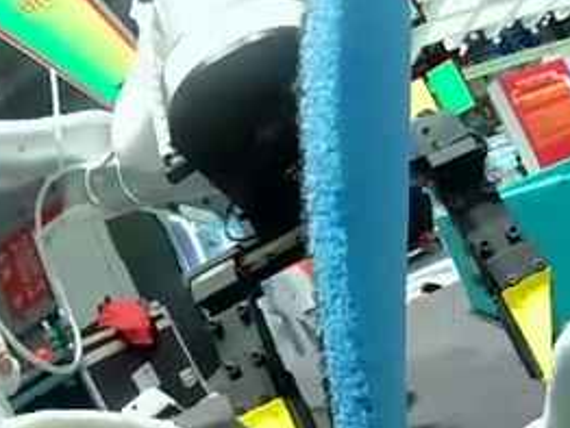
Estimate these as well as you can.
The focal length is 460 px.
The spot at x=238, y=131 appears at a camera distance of 6.3 in.
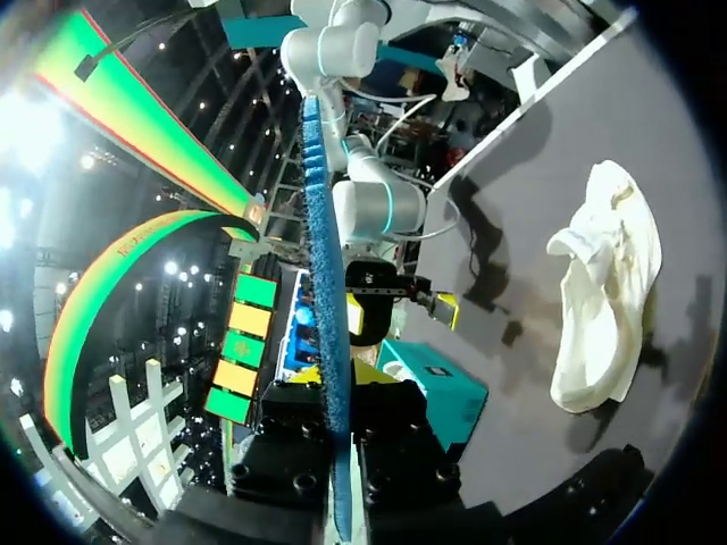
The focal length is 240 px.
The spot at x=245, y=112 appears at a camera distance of 208.5 in.
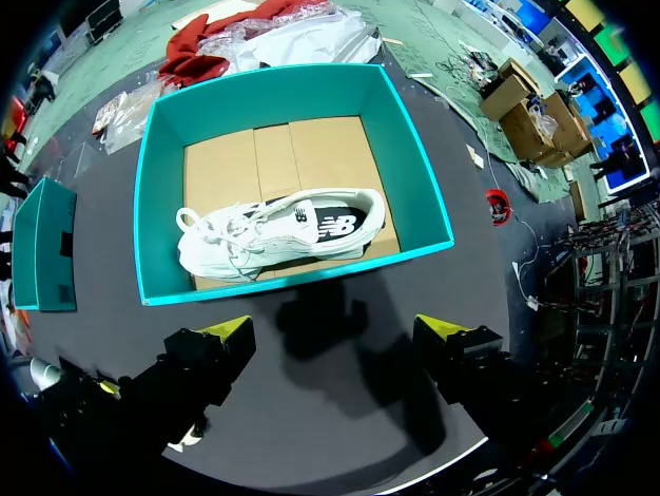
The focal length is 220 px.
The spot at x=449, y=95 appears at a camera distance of 57.7 in.
